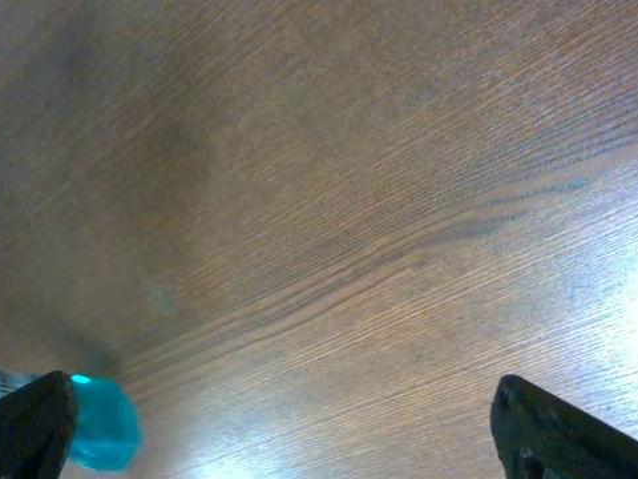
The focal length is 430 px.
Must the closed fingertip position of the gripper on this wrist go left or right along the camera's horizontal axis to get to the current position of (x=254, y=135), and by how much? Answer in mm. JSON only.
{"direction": "left", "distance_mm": 35}

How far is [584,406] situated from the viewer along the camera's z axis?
0.899ft

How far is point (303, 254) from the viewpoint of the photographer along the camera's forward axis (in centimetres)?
29.2

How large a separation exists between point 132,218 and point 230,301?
3.85 inches

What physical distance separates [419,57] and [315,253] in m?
0.134

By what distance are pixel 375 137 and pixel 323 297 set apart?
110mm

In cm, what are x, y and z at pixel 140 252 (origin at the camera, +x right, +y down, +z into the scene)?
(-13.7, 1.0, 31.9)

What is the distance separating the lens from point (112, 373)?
0.348 metres

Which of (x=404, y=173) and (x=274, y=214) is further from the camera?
(x=274, y=214)

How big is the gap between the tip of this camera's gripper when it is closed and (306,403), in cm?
23.5

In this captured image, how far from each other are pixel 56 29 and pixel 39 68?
1.27 inches

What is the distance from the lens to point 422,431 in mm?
299

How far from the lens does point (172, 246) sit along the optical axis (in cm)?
31.2

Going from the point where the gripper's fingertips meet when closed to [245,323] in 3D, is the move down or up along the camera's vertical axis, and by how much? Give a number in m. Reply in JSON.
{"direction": "down", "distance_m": 0.027}

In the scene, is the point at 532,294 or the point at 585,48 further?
the point at 532,294

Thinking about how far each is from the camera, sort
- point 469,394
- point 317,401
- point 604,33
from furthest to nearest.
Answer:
point 317,401, point 469,394, point 604,33

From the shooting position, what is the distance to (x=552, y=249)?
0.260 m

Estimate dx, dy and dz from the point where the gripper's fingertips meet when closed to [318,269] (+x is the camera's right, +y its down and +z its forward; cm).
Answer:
(0.7, -1.5, 19.7)

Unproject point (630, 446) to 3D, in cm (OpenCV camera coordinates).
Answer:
(4.6, 3.1, 6.8)

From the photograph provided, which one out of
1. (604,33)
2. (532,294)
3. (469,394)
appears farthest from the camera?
(469,394)

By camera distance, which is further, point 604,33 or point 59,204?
point 59,204

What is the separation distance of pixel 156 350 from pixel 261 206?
0.487 ft

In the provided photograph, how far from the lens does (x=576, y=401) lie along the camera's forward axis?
27.4cm

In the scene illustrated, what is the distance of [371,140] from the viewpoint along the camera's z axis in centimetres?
26.8

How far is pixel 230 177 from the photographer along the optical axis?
29.2cm

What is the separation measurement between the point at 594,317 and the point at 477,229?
83 mm

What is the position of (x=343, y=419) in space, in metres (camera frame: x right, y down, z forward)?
(0.017, 0.129, 0.310)
